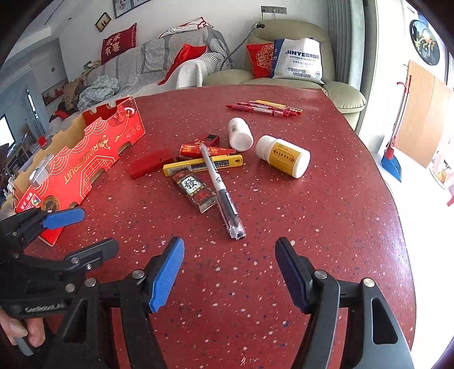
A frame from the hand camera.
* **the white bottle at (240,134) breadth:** 3.1 cm
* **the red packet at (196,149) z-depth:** 22.3 cm
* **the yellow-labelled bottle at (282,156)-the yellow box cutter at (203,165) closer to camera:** the yellow-labelled bottle
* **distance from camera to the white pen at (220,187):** 17.8 cm
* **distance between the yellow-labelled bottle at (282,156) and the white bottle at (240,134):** 6.6 cm
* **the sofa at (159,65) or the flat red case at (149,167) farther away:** the sofa
